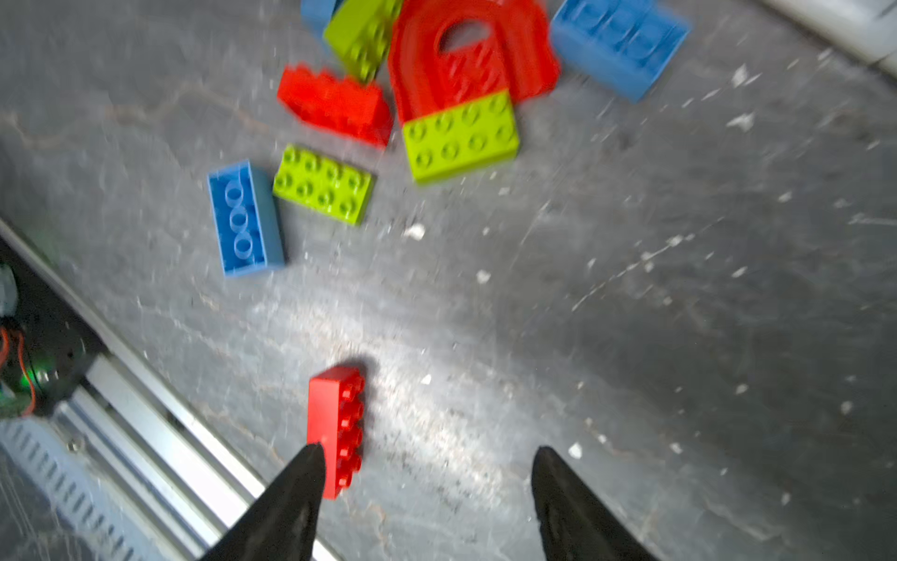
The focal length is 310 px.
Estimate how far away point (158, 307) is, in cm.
23.4
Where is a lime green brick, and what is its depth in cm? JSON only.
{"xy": [316, 182], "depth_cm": 20.7}
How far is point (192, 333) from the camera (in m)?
0.230
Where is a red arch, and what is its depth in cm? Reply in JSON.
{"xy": [515, 20], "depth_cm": 18.6}
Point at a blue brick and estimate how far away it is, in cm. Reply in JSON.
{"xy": [244, 211], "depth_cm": 20.0}
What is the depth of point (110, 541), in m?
0.232
